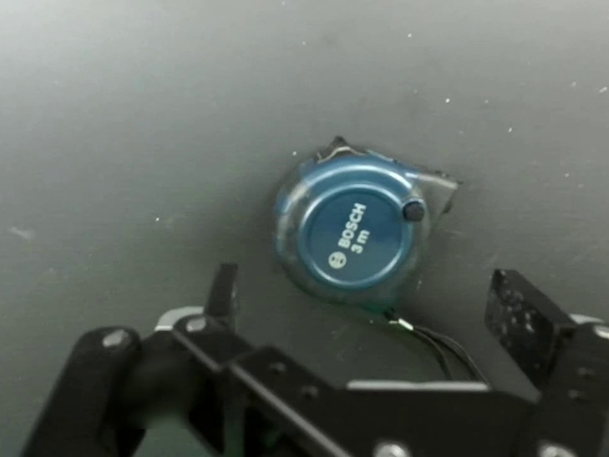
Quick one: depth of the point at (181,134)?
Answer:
195mm
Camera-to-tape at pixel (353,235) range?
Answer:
178mm
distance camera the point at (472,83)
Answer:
192mm
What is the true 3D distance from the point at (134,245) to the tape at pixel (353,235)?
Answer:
102mm
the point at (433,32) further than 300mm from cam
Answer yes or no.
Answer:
no
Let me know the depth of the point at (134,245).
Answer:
210mm
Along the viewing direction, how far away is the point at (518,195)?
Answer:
207mm
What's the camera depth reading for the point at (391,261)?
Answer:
181mm
